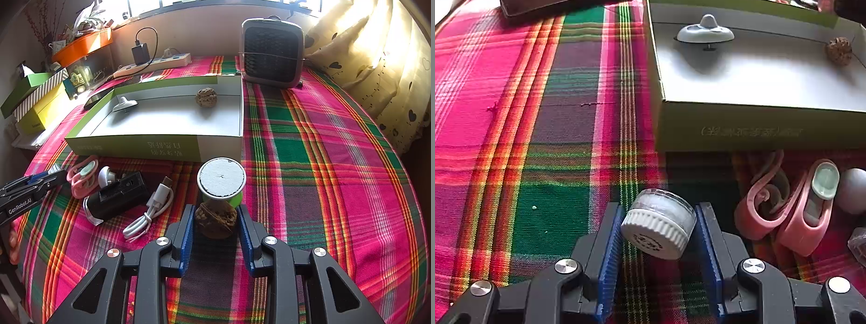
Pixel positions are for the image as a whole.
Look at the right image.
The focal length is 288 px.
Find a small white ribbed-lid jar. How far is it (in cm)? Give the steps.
Position in the image: (659, 223)
Opposite edges: (628, 209), (690, 237)
Span in pixels = √((690 - 628)² + (237 - 209)²) = 68 px
Actual span ≈ 2.5 cm
Distance = focal length · actual span / span in pixels = 288 · 2.5 / 68 = 10.6 cm
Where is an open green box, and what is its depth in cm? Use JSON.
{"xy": [774, 129], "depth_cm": 14.1}
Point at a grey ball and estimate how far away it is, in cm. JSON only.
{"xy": [856, 191], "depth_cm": 12.3}
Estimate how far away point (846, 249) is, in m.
0.121
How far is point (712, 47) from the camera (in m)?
0.222
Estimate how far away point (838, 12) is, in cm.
29.1
